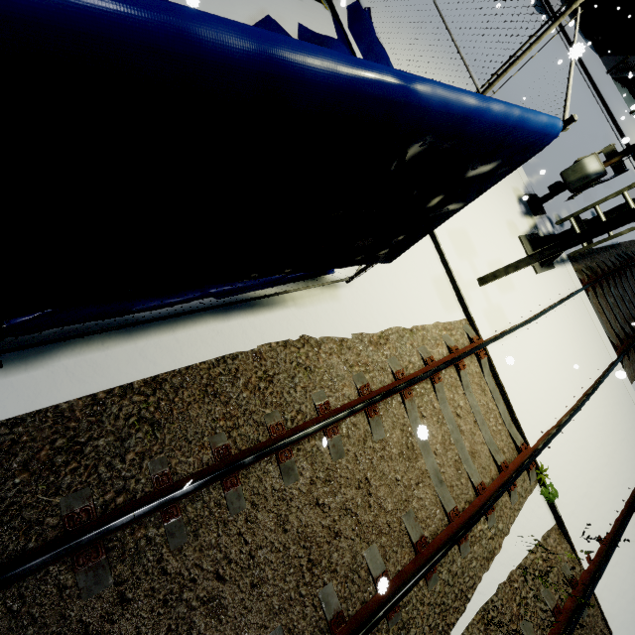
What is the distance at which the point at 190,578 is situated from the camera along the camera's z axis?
2932 mm

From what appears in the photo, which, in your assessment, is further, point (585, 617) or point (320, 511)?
point (585, 617)

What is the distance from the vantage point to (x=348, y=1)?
7.63 meters

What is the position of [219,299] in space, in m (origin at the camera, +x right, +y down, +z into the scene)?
(-1.23, -0.23, 4.00)

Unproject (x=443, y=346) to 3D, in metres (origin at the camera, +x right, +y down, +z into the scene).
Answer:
(2.22, 0.52, 5.62)

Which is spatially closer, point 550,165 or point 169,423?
point 169,423

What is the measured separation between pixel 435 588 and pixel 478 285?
5190 millimetres

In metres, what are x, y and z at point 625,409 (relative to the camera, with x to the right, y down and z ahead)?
(7.79, 2.32, 8.03)

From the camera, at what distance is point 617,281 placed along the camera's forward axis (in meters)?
10.8

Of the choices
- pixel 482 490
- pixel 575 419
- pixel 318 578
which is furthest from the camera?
pixel 575 419

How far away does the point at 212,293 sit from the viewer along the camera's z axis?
3869 millimetres

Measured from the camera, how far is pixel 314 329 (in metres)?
4.53

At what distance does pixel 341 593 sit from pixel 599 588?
533cm

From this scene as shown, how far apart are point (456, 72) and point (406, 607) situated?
12.5 metres

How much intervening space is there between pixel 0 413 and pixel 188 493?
5.77ft

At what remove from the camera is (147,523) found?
9.50ft

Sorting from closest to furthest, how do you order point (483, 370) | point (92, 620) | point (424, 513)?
point (92, 620) < point (424, 513) < point (483, 370)

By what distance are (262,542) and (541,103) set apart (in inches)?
715

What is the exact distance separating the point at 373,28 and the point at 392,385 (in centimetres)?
800

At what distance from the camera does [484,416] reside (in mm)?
5641

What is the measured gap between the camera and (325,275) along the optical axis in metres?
4.88

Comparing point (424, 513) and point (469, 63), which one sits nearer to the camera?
point (424, 513)

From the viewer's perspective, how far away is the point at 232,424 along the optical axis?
3.51 metres
